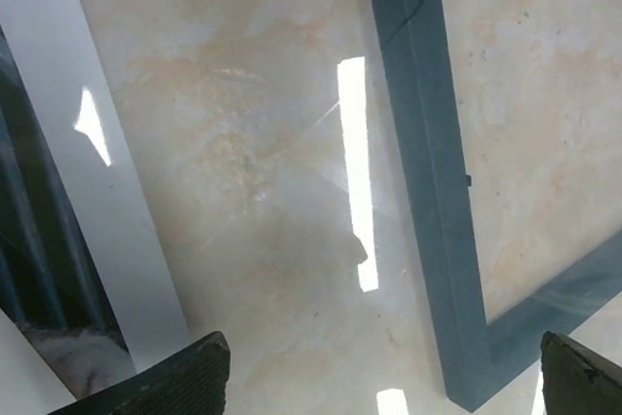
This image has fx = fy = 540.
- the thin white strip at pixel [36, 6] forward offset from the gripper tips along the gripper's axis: 34 millimeters
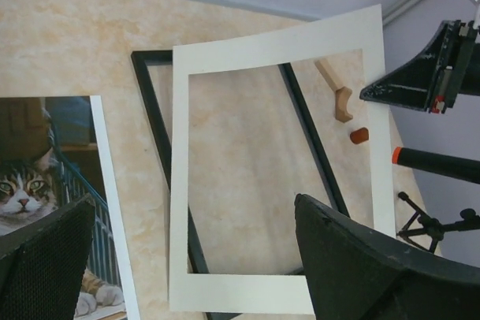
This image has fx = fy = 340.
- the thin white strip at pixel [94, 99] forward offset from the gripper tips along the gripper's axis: 319 millimeters
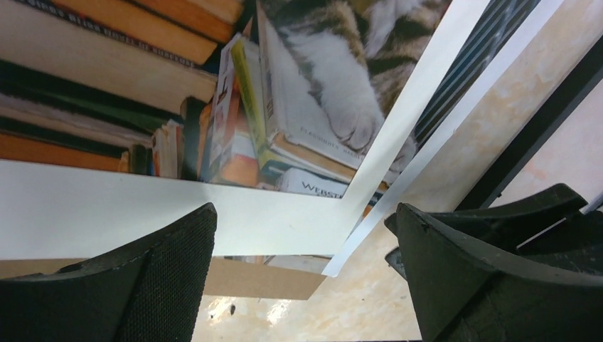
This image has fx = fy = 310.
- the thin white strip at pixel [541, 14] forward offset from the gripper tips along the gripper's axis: 113 millimeters
